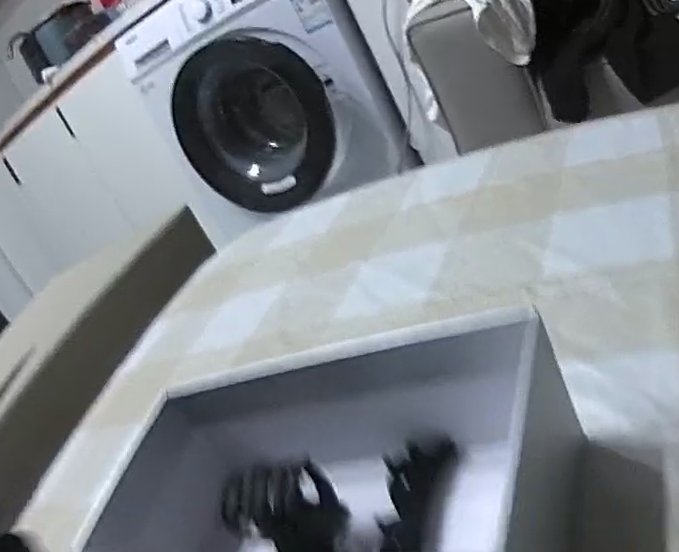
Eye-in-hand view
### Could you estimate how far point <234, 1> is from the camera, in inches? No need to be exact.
It's 53 inches away.

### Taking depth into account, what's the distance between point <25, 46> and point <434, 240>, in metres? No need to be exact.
approx 1.94 metres

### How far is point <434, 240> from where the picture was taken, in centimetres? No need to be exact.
Around 43 centimetres.

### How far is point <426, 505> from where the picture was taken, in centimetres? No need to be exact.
Maybe 23 centimetres.

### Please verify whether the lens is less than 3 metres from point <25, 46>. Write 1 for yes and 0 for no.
1

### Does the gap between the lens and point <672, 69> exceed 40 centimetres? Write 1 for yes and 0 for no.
1

